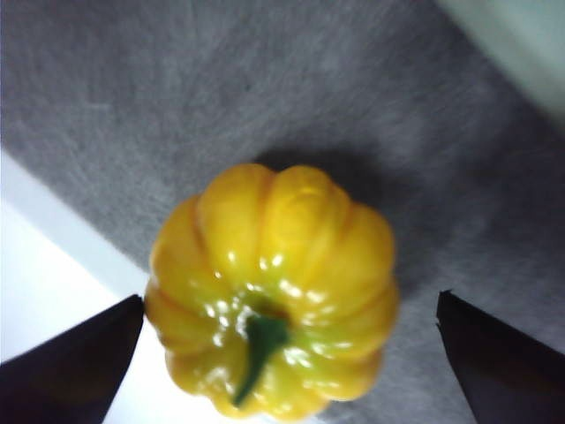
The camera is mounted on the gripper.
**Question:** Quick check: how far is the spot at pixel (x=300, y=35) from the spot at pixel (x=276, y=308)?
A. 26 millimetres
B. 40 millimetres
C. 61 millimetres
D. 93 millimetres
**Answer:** D

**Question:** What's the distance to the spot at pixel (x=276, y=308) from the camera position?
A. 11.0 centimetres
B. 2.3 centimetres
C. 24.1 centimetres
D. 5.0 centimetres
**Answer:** A

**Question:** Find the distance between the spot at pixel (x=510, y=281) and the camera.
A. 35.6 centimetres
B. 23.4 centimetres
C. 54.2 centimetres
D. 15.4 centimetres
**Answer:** D

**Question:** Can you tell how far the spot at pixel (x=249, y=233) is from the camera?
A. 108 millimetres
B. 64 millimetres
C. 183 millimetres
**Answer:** A

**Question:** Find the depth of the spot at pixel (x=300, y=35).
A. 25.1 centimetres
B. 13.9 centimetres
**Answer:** B

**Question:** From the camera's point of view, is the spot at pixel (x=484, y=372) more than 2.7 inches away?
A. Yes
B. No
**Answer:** A

